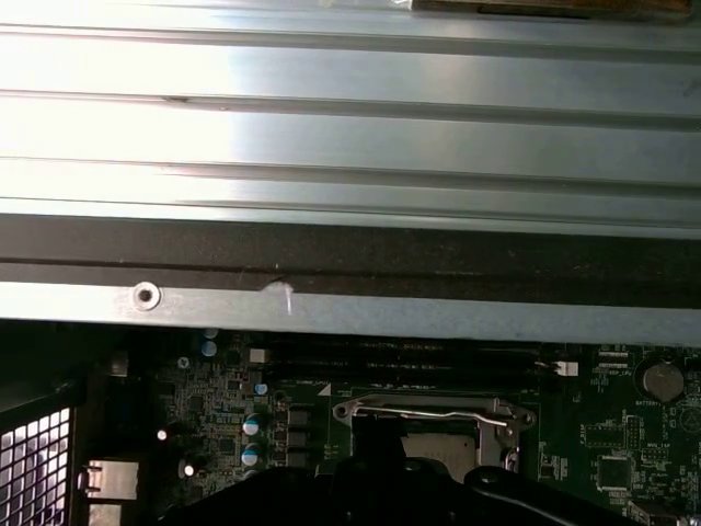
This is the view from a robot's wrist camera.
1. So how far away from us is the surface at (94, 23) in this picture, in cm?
~25.0 centimeters
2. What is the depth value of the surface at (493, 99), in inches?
~9.8 inches
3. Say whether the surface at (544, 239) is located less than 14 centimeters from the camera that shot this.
yep
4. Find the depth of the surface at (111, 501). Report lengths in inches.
~7.6 inches
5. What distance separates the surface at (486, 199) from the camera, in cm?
~25.0 centimeters
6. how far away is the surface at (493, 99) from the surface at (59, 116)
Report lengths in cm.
~25.4 centimeters
